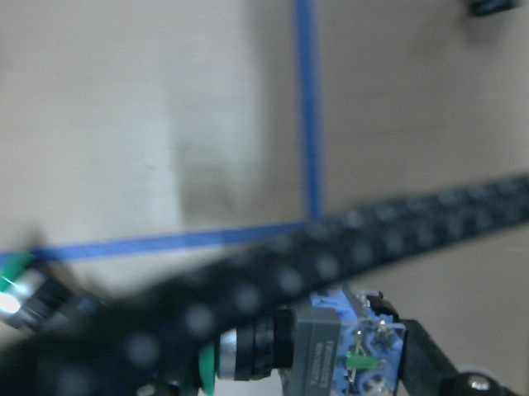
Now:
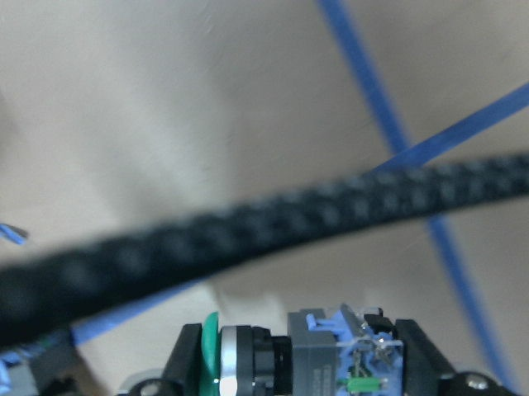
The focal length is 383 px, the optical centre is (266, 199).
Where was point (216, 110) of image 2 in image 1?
[171, 124]
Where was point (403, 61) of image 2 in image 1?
[339, 150]
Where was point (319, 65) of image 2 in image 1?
[271, 124]
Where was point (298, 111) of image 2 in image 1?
[240, 154]
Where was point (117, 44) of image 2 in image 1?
[108, 32]
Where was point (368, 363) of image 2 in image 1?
moved
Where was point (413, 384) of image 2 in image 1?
on the gripper
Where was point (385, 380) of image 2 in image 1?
moved
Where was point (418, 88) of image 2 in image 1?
[342, 176]
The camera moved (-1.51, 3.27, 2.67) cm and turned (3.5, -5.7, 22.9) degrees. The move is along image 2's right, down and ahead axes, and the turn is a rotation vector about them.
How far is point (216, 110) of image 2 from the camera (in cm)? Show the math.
Match in image 1: (171, 124)
Lens distortion: small
Without the rotation = (171, 124) rotated by (-3.5, 5.7, -22.9) degrees = (194, 183)
Disparity in y = 183 − 110 = 73 px
Pixels from centre = 183 − 199 = -16 px
Depth = (focal length × move down − pixels from centre × move ahead) / disparity = (383 × 3.27 − (-16) × 2.67) / 73 = (1252.41 − (-42.72)) / 73 = 1295.13 / 73 = 17.7 cm
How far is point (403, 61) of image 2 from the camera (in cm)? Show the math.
Match in image 1: (339, 150)
Lens distortion: small
Without the rotation = (339, 150) rotated by (-3.5, 5.7, -22.9) degrees = (357, 140)
Disparity in y = 140 − 61 = 79 px
Pixels from centre = 140 − 199 = -59 px
Depth = (focal length × move down − pixels from centre × move ahead) / disparity = (383 × 3.27 − (-59) × 2.67) / 79 = (1252.41 − (-157.53)) / 79 = 1409.94 / 79 = 17.8 cm
